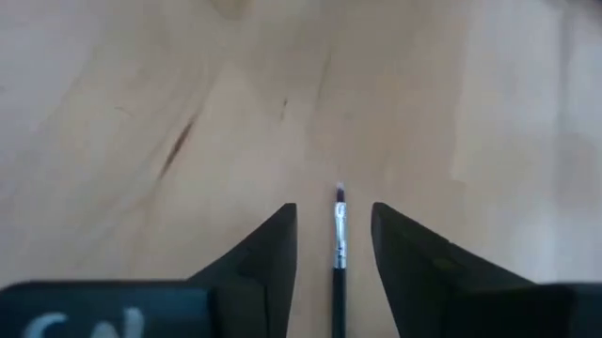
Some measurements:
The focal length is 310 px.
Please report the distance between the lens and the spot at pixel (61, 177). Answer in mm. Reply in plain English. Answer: The distance from the camera to the spot at pixel (61, 177) comes out to 108 millimetres.
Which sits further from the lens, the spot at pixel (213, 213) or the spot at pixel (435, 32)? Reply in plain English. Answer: Between the spot at pixel (435, 32) and the spot at pixel (213, 213), the one lying at greater depth is the spot at pixel (435, 32).
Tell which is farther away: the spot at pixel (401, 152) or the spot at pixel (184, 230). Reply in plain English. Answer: Measured from the camera, the farther of the spot at pixel (401, 152) and the spot at pixel (184, 230) is the spot at pixel (401, 152).
